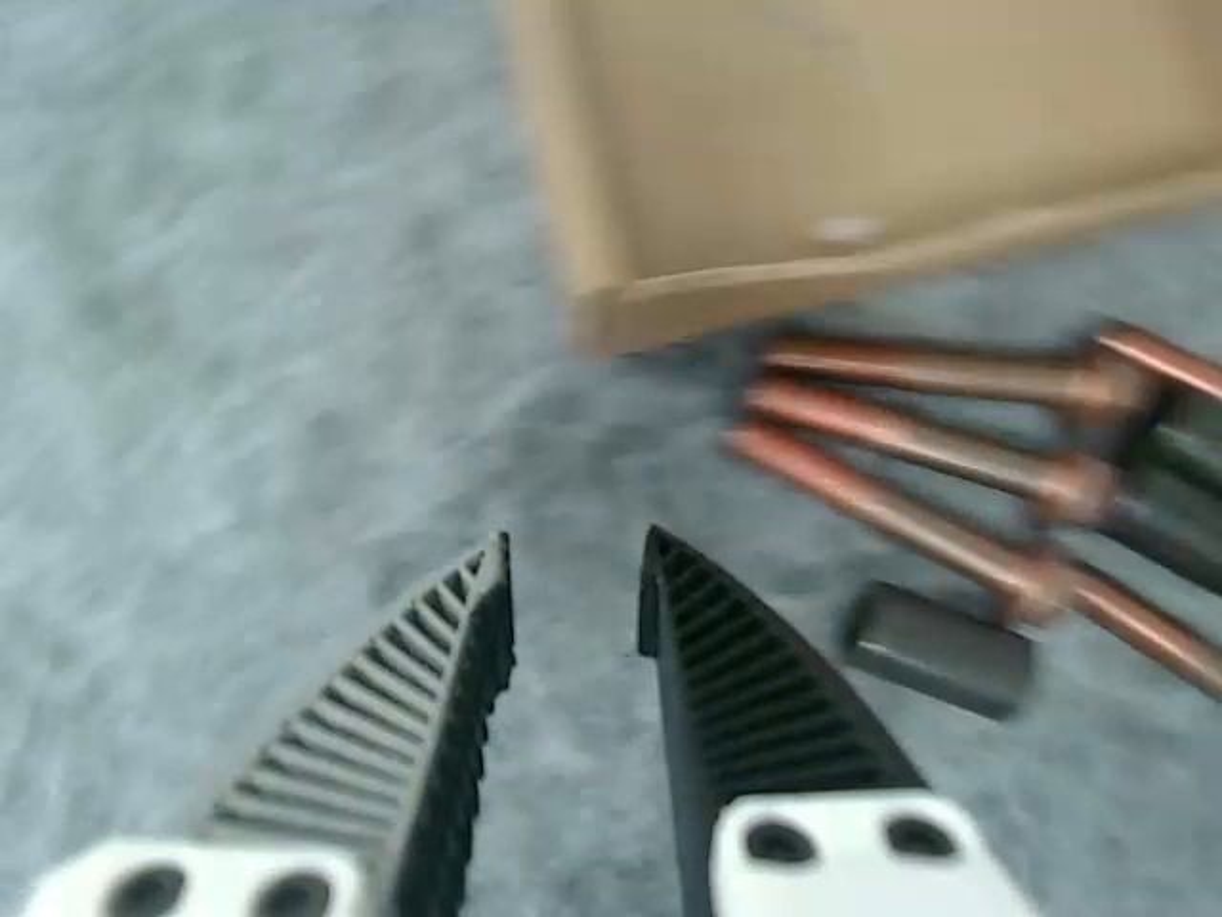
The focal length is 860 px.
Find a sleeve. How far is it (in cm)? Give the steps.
Position in the image: (940, 652)
Edge pixels: (922, 692), (954, 608)
Apparent size = sqrt((954 - 922)**2 + (692 - 608)**2) = 90 px
Physical size ~ 1.7 cm
Distance = focal length * physical size / apparent size = 860 * 1.7 / 90 = 16.2 cm
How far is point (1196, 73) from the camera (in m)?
0.191
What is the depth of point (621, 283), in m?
0.138
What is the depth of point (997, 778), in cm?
17.6
